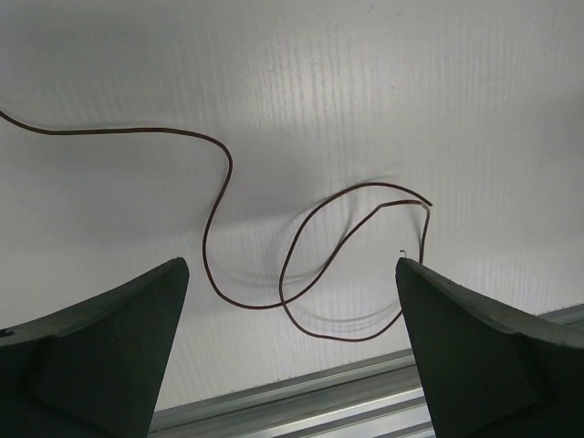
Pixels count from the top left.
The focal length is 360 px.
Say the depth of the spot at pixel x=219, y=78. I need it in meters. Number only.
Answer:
0.166
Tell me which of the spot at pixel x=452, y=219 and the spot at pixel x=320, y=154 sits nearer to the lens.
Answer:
spot at pixel x=320, y=154
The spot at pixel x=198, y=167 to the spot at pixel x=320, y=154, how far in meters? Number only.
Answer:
0.063
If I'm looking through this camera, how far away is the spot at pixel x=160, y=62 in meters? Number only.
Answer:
0.159
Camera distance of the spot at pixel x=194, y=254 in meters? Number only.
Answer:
0.194
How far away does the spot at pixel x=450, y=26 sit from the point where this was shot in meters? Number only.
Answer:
0.179
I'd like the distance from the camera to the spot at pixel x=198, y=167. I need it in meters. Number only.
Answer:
0.179
